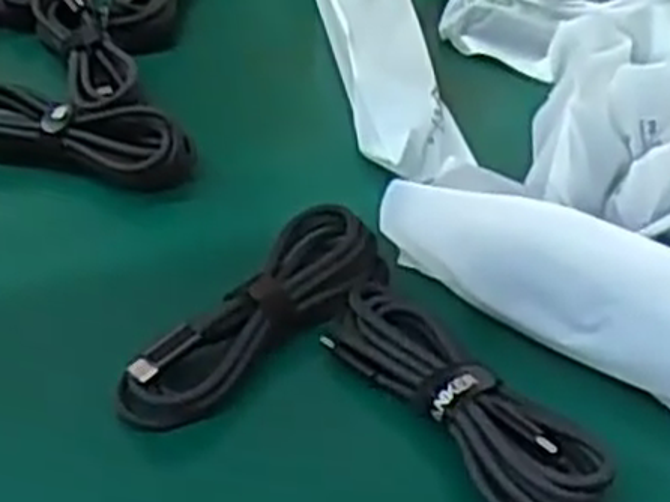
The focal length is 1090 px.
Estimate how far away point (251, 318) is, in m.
0.371
